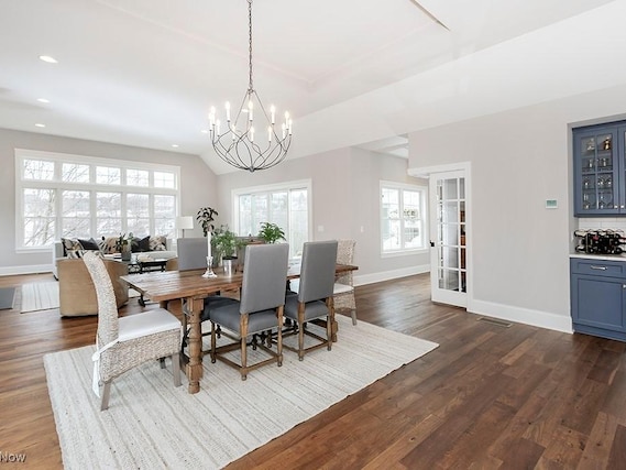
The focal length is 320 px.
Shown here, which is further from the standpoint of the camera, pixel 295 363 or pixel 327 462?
pixel 295 363

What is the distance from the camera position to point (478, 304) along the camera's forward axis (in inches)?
175

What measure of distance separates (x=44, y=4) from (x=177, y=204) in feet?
23.3

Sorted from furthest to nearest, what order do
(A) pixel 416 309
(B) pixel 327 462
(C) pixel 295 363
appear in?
(A) pixel 416 309, (C) pixel 295 363, (B) pixel 327 462

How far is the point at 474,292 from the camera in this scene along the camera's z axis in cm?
449

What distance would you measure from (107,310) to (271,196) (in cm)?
626

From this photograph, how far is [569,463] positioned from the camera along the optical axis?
66.8 inches

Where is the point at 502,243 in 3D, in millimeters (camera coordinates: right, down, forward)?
(2502, 116, 4230)

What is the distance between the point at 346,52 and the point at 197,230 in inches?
315

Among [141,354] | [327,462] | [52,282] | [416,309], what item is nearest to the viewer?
[327,462]

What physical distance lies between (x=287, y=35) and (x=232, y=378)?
3.45 metres

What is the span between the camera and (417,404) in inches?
89.6

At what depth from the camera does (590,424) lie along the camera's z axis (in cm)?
202

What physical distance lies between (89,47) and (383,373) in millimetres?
4841

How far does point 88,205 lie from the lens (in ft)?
28.4

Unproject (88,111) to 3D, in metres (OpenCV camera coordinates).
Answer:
(-4.32, -2.37, 6.27)

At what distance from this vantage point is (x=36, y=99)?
18.7 feet

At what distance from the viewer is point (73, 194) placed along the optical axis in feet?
27.7

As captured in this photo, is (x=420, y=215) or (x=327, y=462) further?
(x=420, y=215)

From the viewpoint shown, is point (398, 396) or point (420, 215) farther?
point (420, 215)

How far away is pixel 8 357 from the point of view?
3147mm

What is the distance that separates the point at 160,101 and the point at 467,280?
227 inches

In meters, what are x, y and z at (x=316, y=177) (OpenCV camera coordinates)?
(0.08, -1.22, 6.91)
